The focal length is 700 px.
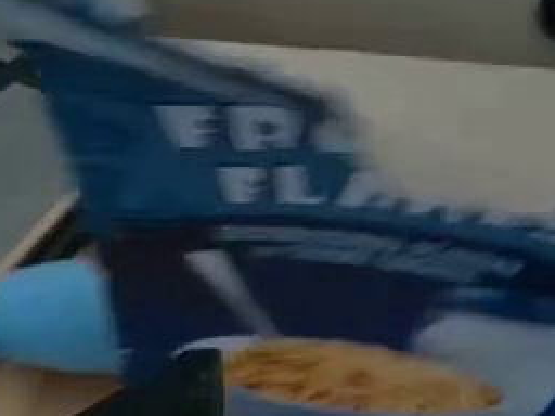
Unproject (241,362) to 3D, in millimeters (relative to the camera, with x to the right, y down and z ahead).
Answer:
(-12, 52, 237)

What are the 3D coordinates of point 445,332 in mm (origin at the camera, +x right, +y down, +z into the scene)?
(52, 39, 212)

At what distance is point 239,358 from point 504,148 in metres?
0.118

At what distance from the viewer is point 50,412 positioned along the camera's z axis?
16.81 inches

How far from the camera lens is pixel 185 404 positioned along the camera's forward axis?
0.085 m

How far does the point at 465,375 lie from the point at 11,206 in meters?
1.708

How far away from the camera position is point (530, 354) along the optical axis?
0.712 feet

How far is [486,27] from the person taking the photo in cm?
22.6

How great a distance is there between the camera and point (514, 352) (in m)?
0.217

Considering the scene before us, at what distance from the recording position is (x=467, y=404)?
24.4cm

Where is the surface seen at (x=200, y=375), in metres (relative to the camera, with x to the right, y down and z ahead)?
(-0.010, 0.022, 0.093)

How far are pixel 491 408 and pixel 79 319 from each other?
0.251 m

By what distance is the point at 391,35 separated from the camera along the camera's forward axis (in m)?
0.234

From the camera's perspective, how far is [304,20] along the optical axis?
0.236 metres

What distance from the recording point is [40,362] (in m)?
0.427
